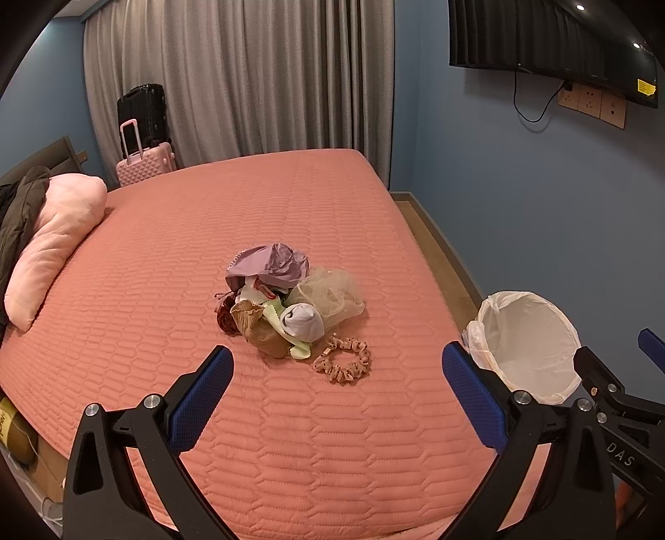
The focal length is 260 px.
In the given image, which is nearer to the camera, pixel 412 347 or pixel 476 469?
pixel 476 469

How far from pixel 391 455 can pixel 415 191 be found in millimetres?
1750

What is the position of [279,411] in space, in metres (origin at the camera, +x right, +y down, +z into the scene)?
(-0.075, 0.183, 0.293)

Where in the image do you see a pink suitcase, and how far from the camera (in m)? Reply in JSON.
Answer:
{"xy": [143, 165], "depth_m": 1.249}

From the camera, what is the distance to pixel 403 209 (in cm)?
175.2

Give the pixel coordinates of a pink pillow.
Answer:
(50,245)

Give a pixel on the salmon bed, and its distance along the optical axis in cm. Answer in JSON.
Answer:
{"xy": [207, 232], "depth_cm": 63.1}

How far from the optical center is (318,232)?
610mm

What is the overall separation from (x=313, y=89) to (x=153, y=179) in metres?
1.114

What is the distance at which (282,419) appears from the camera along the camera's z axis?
0.284m

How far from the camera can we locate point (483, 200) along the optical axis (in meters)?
0.933

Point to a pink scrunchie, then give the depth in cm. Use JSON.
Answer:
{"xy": [342, 360], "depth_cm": 35.1}

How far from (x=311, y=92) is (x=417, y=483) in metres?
1.794

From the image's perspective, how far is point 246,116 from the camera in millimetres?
1372

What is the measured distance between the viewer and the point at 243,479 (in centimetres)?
21.5

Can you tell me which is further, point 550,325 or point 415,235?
point 415,235

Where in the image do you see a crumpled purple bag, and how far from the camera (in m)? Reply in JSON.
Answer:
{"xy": [270, 266], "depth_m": 0.351}

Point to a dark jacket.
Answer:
[16, 216]

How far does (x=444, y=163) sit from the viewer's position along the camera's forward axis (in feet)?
4.025

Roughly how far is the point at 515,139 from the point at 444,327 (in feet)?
2.465

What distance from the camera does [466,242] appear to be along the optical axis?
3.652 feet

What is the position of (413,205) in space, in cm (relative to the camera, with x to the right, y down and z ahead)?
(54.9, -47.5, 175.7)

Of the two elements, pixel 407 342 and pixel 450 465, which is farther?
pixel 407 342
